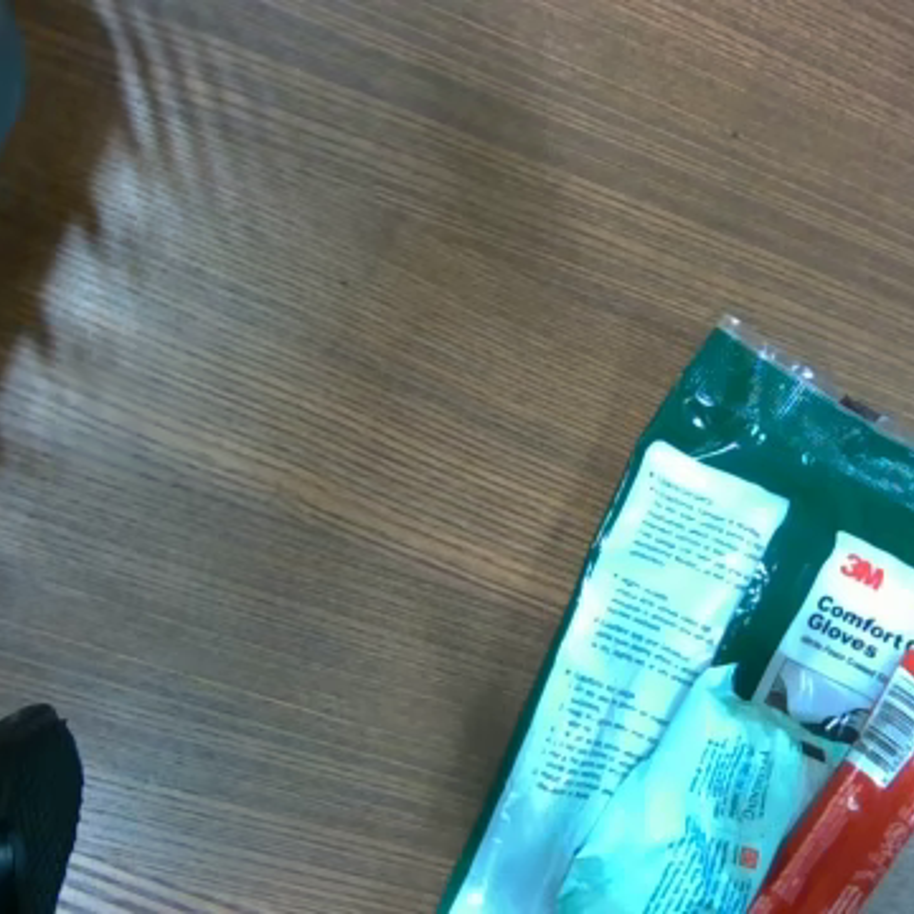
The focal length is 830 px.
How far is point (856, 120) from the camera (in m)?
0.291
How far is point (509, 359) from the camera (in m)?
0.271
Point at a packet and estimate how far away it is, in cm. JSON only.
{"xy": [902, 765], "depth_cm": 24.1}
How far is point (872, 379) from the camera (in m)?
0.293
